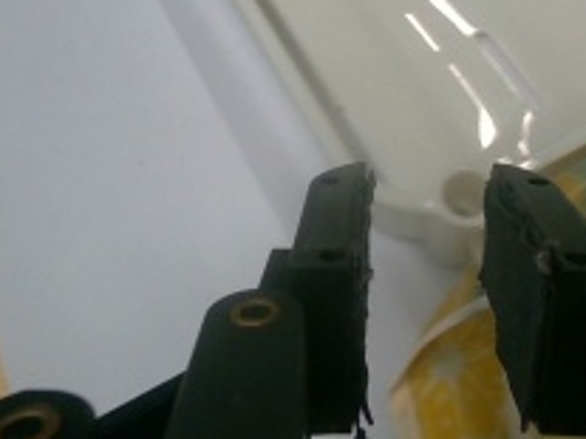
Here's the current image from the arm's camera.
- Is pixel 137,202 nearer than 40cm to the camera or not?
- yes
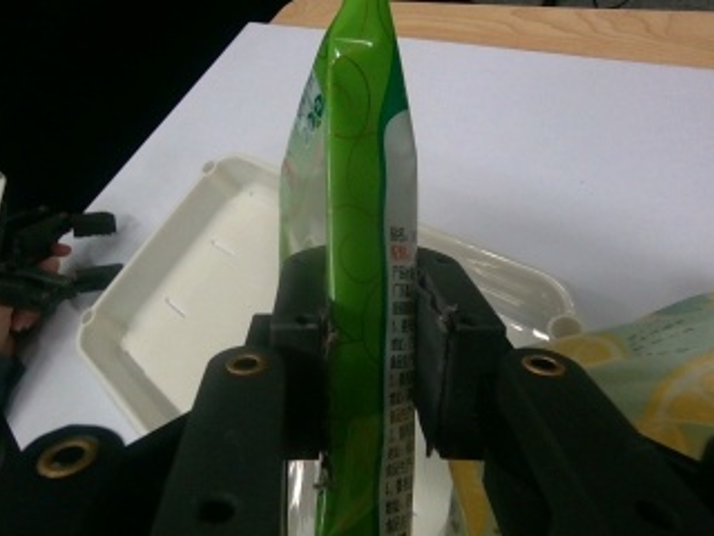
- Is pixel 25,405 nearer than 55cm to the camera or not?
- yes
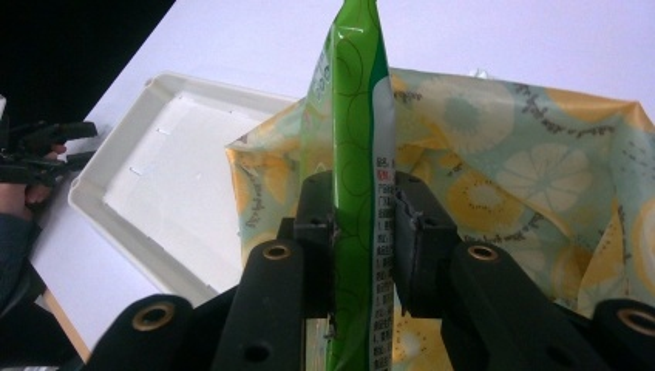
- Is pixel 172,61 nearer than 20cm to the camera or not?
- no
